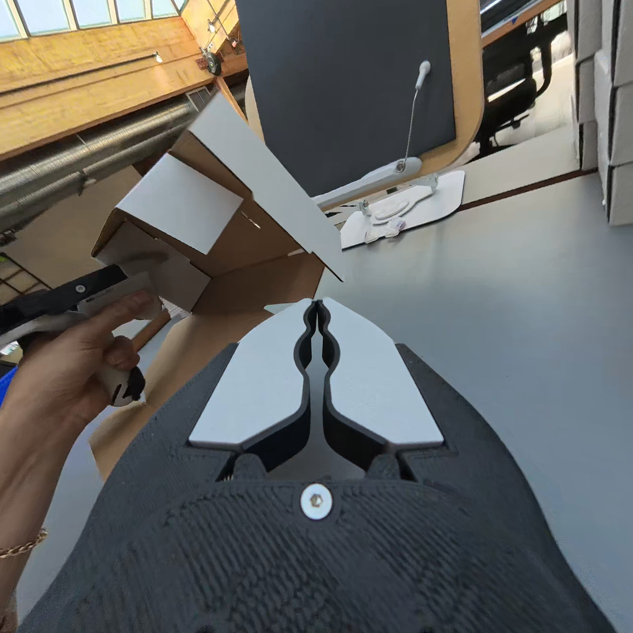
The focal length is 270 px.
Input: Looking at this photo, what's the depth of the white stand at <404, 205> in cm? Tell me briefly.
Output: 45 centimeters, roughly.
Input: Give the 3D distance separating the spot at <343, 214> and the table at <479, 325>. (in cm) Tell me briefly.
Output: Estimated: 48 centimeters.
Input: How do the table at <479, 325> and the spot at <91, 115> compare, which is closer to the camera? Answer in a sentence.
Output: That would be the table at <479, 325>.
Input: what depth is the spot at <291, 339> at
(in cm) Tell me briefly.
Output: 10 centimeters or so.
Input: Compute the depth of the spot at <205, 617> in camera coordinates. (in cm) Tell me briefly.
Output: 4 centimeters, roughly.
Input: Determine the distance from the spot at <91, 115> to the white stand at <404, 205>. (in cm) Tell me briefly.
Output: Roughly 652 centimeters.
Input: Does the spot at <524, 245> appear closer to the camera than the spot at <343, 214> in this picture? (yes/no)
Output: Yes.
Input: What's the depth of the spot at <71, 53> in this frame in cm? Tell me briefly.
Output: Approximately 438 centimeters.
